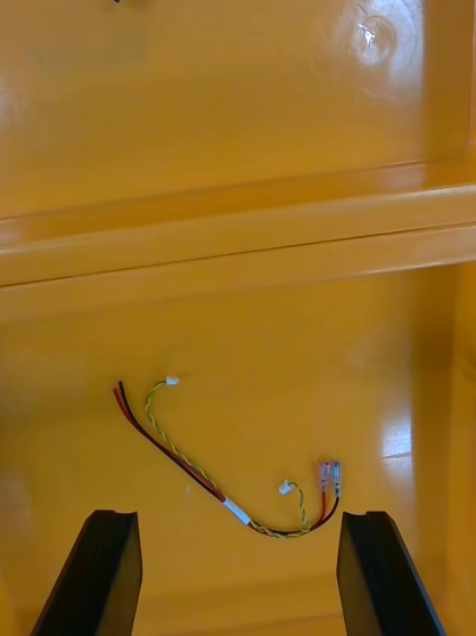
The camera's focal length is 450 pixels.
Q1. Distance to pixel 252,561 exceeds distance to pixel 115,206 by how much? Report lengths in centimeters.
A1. Around 8.9 cm

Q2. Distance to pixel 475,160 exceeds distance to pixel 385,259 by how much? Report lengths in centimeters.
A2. Around 4.2 cm

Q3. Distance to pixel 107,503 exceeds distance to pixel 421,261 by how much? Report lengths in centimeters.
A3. Around 11.3 cm

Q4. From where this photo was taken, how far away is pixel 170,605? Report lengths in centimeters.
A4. Around 31.7 cm

